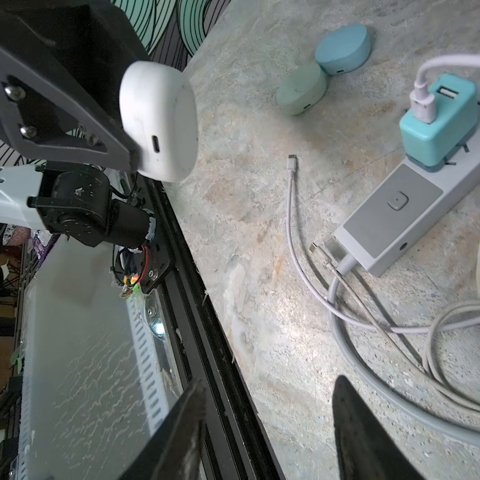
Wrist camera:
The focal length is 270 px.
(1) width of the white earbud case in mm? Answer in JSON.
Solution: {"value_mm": 38}
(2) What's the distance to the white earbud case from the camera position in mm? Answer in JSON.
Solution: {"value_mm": 133}
